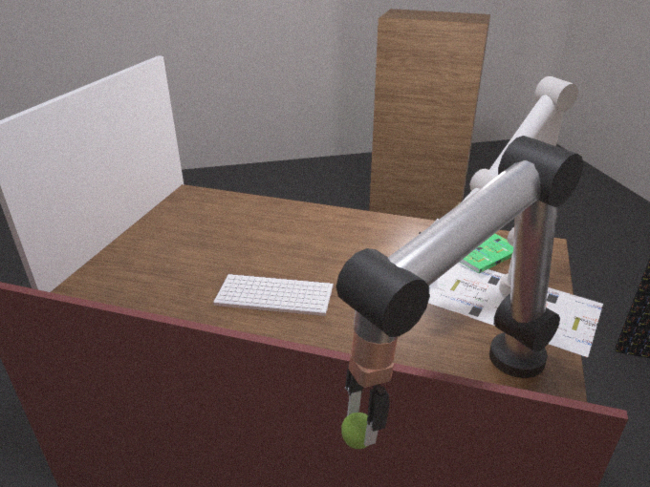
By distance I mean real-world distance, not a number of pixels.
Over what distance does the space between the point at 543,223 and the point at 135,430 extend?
110.0 cm

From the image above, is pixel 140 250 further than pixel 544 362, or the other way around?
pixel 140 250

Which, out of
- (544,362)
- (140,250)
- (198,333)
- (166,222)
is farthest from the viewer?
(166,222)

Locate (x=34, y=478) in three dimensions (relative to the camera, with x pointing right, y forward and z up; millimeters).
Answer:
(-1084, 2040, -882)

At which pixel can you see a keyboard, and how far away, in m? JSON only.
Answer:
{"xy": [274, 295], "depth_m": 1.457}

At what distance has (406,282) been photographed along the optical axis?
760mm

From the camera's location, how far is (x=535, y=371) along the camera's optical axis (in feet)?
3.953

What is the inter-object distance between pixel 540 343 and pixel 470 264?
446 millimetres

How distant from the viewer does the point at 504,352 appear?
48.64 inches

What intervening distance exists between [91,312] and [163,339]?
6.91 inches

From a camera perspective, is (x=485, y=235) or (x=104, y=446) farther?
(x=104, y=446)

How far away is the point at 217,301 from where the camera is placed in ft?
4.729

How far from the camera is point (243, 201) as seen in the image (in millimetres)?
1963

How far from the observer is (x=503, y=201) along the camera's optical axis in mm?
873

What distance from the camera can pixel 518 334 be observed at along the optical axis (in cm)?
117.1

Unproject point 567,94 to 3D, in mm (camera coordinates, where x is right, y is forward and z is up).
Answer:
(526, 1171, 324)

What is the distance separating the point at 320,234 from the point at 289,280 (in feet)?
0.944

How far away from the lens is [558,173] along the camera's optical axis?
35.00 inches
